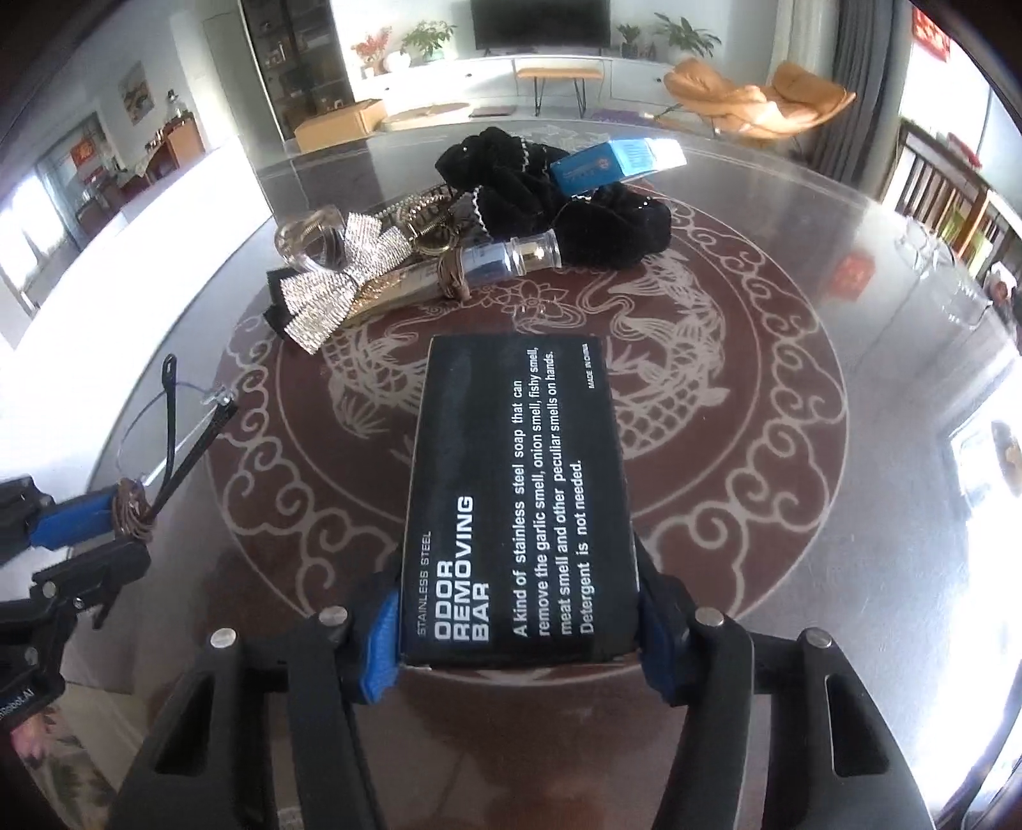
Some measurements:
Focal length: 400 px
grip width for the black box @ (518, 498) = 2.4 inches
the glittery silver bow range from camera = 7.0 inches
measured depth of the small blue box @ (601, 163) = 6.7 inches
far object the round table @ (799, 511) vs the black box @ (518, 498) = the round table
